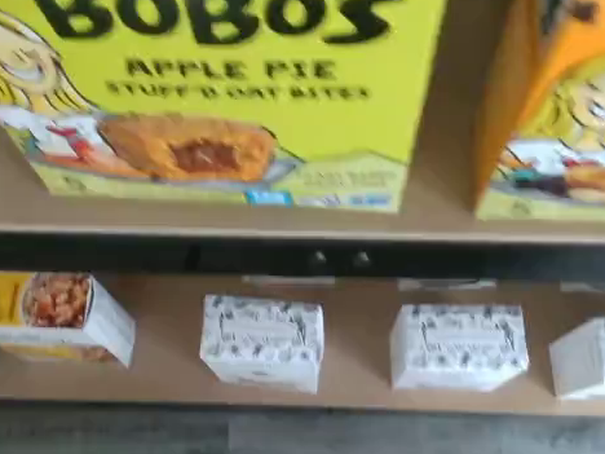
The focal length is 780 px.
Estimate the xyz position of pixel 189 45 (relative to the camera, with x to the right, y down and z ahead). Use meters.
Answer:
(-0.034, -0.054, 0.235)

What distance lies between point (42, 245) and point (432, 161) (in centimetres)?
18.4

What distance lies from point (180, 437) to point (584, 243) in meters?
0.784

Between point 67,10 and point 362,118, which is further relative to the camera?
point 362,118

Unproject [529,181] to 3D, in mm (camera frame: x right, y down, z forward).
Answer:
(87, -17, 301)

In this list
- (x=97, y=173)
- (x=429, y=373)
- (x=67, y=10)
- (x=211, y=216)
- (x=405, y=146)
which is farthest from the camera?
(x=429, y=373)

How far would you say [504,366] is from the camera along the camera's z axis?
781 millimetres

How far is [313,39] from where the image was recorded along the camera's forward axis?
230 millimetres

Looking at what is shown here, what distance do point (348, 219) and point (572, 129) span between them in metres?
0.109

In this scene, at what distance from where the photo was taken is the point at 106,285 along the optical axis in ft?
3.336

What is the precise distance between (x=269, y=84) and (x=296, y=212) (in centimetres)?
9.6

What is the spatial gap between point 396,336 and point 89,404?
435mm

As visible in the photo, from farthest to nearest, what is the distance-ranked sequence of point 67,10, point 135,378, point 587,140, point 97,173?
point 135,378
point 97,173
point 587,140
point 67,10

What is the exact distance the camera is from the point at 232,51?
0.775 feet

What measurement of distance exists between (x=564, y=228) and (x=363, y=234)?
8.6 centimetres

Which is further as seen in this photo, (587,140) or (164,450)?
(164,450)

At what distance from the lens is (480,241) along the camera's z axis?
0.341 m

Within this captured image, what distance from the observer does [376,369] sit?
3.168 feet

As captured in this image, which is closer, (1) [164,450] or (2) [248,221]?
(2) [248,221]

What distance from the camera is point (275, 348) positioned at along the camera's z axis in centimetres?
79.2

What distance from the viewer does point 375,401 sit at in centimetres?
95.3

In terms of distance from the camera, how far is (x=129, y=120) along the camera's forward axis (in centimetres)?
27.7

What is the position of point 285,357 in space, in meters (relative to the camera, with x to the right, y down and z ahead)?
(-0.018, 0.133, 0.789)
